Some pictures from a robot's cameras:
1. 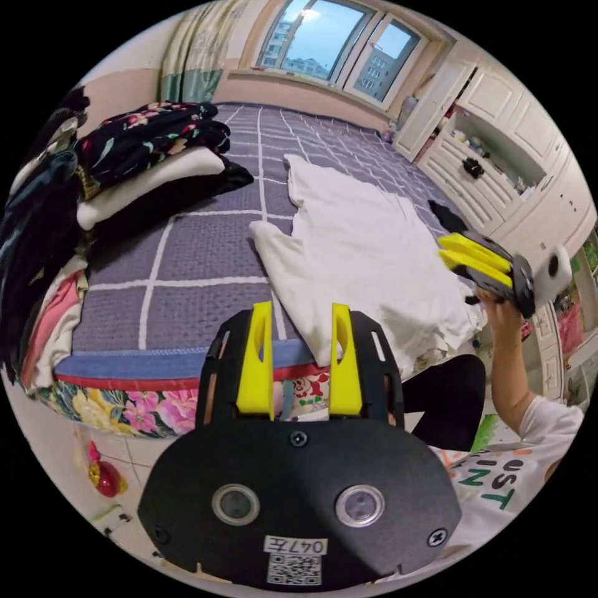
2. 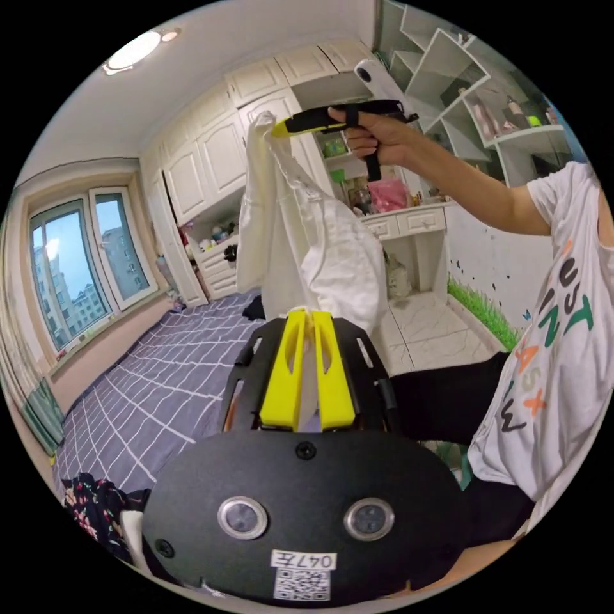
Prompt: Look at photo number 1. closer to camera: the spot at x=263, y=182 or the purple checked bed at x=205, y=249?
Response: the purple checked bed at x=205, y=249

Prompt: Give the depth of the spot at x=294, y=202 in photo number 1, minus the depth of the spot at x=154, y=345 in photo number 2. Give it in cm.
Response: -112.1 cm

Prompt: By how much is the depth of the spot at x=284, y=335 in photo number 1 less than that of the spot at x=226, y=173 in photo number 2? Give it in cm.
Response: 119.1 cm

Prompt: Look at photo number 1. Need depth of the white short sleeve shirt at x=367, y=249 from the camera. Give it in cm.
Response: 49.5 cm

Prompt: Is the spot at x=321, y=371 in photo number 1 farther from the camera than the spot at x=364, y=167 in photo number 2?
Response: no

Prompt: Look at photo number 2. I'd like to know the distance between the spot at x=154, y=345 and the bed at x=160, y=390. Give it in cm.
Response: 113.9 cm

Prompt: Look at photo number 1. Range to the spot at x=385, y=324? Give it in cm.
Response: 38.1 cm

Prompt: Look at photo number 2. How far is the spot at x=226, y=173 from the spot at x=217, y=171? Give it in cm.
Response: 14.6 cm

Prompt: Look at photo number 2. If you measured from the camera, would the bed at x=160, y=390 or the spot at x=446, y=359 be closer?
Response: the bed at x=160, y=390

